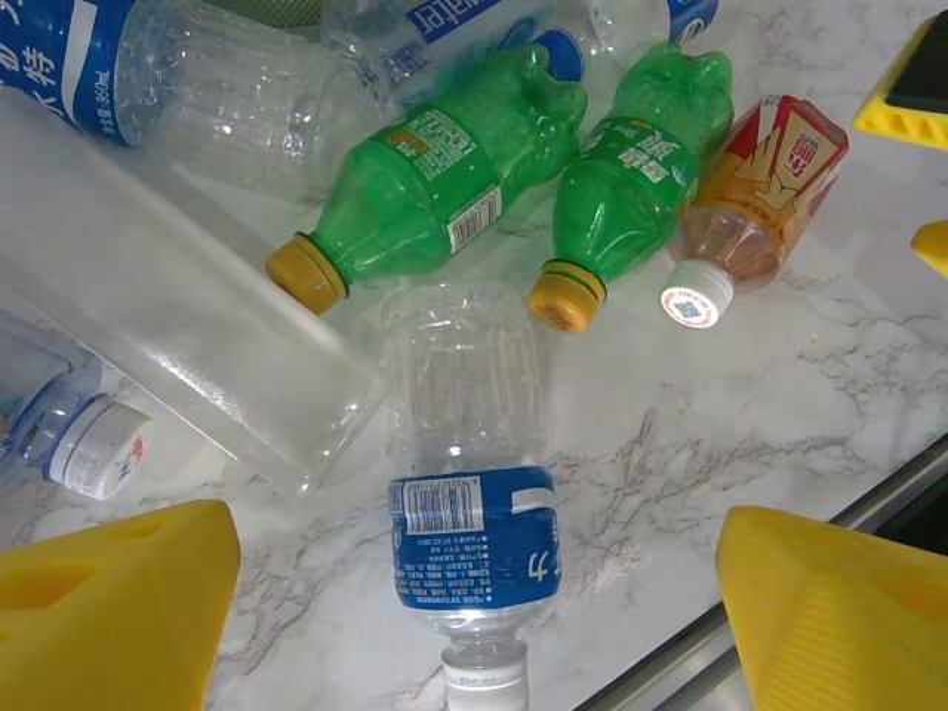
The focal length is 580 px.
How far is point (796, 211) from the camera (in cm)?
27.8
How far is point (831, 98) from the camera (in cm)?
38.8
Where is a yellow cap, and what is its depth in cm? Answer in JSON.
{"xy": [301, 270], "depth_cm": 22.0}
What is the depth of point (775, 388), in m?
0.320
